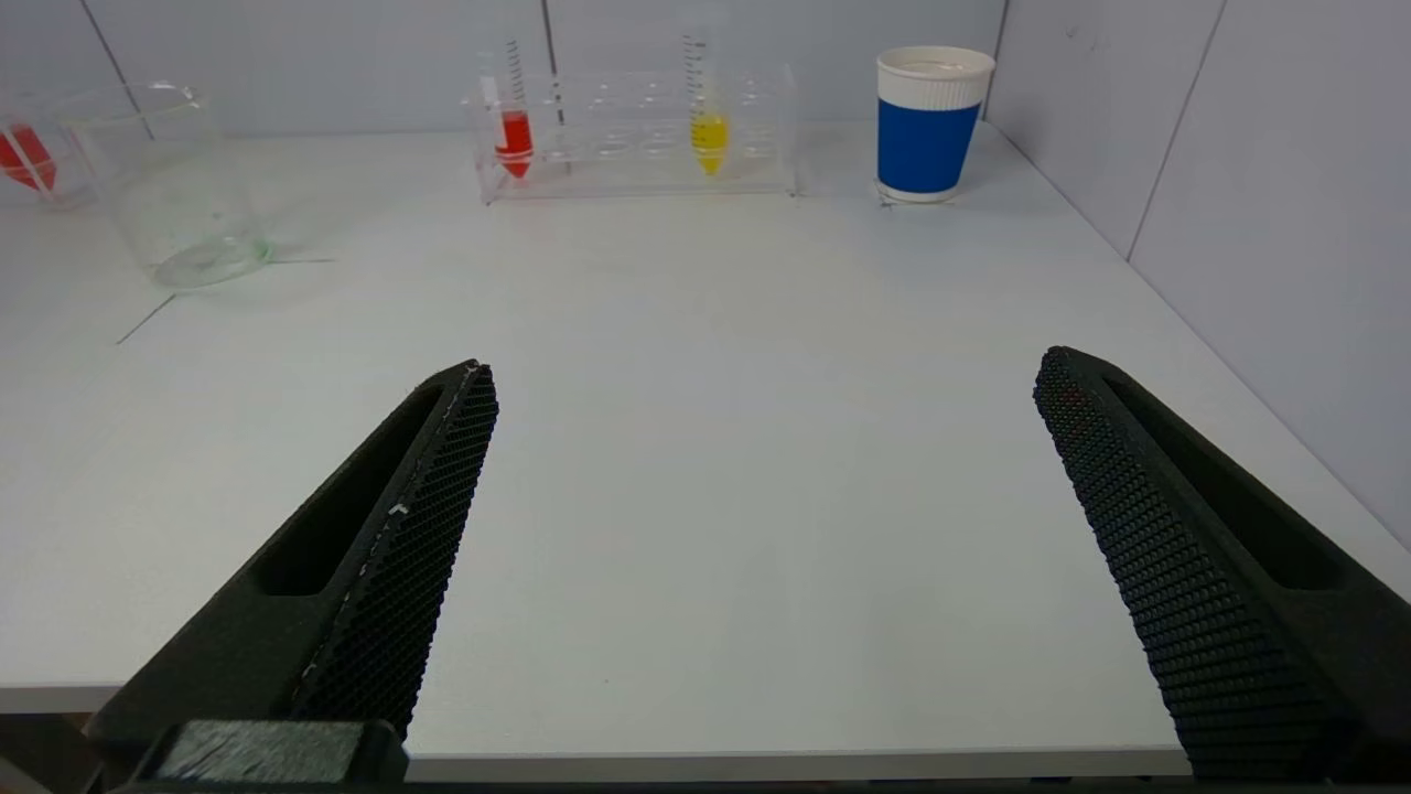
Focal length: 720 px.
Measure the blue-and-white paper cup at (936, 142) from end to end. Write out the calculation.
Actual size ≈ 10.8 cm
Edges: (936, 46), (936, 201)
Size in pixels = 201 - 46 = 155 px
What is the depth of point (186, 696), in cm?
6.5
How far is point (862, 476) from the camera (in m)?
0.299
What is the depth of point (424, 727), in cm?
21.8
